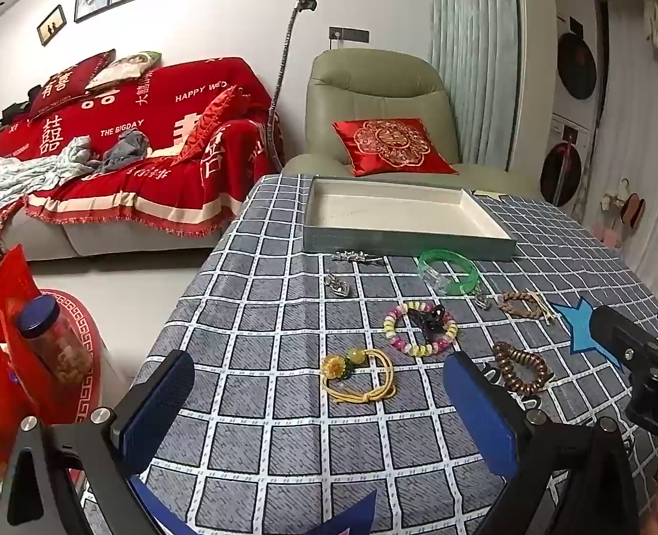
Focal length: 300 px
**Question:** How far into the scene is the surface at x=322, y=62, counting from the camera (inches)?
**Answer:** 48 inches

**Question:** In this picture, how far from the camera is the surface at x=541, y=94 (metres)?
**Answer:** 1.01 metres

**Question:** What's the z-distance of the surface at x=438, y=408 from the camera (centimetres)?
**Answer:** 19 centimetres

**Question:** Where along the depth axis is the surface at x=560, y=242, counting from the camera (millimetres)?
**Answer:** 437 millimetres

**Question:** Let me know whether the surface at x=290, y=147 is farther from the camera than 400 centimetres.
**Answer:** nope

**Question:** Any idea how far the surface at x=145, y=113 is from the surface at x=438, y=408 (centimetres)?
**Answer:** 182 centimetres

